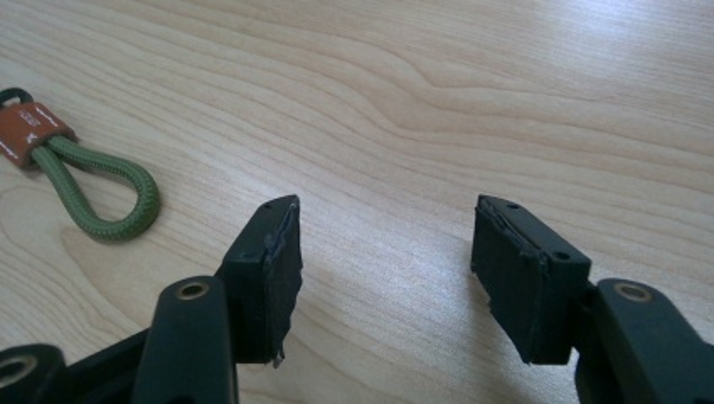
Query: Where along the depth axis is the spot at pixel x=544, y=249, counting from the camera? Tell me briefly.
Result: Somewhere near 7 cm.
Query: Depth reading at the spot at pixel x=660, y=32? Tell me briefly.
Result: I'd say 15 cm.
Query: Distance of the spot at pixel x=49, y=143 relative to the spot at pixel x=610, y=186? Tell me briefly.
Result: approx 22 cm
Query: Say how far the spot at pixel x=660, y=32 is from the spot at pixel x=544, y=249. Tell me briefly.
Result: About 14 cm.
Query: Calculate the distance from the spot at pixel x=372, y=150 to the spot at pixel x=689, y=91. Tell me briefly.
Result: Around 12 cm.
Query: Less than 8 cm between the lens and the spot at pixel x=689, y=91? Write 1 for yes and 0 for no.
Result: 0
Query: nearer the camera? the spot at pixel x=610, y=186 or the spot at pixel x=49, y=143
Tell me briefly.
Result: The spot at pixel x=610, y=186.
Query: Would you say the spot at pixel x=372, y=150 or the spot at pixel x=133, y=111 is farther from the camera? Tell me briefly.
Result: The spot at pixel x=133, y=111 is the farther one.
